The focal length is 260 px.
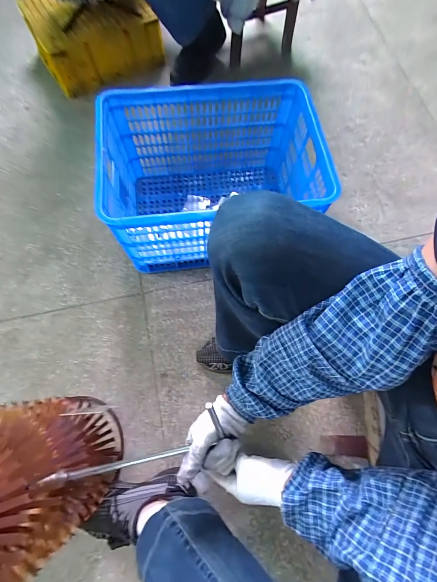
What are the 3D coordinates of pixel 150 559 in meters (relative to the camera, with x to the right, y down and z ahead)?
(-0.108, 0.425, 0.410)

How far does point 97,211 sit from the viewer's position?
1.563 ft

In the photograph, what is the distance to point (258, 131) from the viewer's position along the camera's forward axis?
2.355 ft

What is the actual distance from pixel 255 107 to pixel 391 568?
0.81 m

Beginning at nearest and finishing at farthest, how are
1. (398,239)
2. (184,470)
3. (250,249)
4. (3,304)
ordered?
(250,249), (184,470), (3,304), (398,239)

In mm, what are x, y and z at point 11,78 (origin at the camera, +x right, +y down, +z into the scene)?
(-702, -721, 880)

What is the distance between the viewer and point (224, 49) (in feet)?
3.51

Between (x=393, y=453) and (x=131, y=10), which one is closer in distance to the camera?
(x=393, y=453)

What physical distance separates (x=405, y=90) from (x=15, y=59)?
1.43 metres

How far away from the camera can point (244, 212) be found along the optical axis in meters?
0.25

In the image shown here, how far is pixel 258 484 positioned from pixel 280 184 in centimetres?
77.9

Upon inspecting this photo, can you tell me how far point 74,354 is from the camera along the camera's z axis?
650 mm

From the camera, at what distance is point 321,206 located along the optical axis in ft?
1.71

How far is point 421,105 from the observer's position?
98.5cm

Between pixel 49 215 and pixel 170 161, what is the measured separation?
395 mm

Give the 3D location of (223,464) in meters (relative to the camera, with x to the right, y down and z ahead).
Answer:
(0.007, 0.252, 0.376)

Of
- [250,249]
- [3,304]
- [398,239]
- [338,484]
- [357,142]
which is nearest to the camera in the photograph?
[250,249]

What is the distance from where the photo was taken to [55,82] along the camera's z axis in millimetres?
886

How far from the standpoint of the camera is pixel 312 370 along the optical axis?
29.7cm

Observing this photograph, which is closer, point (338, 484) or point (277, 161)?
point (338, 484)

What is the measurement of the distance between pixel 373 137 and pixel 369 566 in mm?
1133

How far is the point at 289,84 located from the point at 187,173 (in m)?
0.35

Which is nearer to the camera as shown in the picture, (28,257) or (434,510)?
(434,510)
